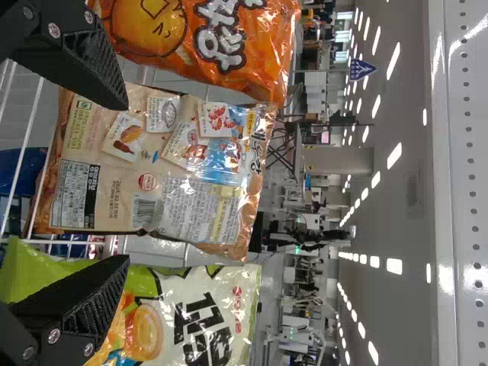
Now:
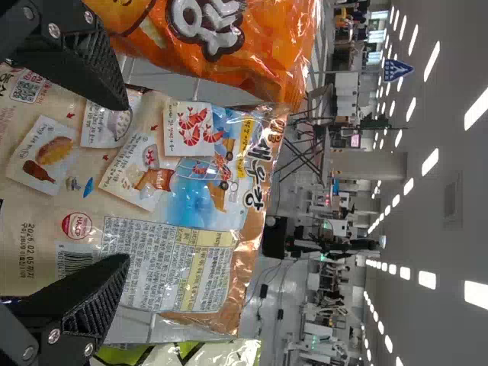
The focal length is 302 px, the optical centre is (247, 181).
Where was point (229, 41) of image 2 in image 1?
[236, 61]
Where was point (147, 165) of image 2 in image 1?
[190, 142]
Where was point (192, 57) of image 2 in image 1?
[210, 71]
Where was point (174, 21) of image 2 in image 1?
[199, 48]
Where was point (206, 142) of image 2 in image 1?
[226, 128]
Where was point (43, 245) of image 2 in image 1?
[125, 195]
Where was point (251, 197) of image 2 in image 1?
[254, 165]
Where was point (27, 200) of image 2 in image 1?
[115, 166]
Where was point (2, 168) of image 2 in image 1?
[99, 145]
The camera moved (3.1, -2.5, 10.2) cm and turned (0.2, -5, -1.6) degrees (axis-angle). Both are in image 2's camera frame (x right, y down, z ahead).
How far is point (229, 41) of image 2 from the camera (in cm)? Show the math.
Same point in image 1: (236, 61)
Lens distortion: small
With the camera's turn undone = (236, 61) rotated by (-0.2, 5, 1.6) degrees = (266, 62)
Parallax in x = 266 - 229 = 37 px
Pixels from centre = 266 - 247 = 19 px
Depth = (focal length × move right - pixels from centre × move ahead) / parallax = (302 × 3.1 - 19 × 10.2) / 37 = (936.2 - 193.8) / 37 = 742.4 / 37 = 20.1 cm
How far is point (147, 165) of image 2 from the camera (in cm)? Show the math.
Same point in image 1: (190, 142)
Lens distortion: small
With the camera's turn undone = (190, 142) rotated by (-0.2, 5, 1.6) degrees = (218, 142)
Parallax in x = 218 - 147 = 71 px
Pixels from centre = 218 - 247 = -29 px
Depth = (focal length × move right - pixels from centre × move ahead) / parallax = (302 × 3.1 - (-29) × 10.2) / 71 = (936.2 - (-295.8)) / 71 = 1232 / 71 = 17.4 cm
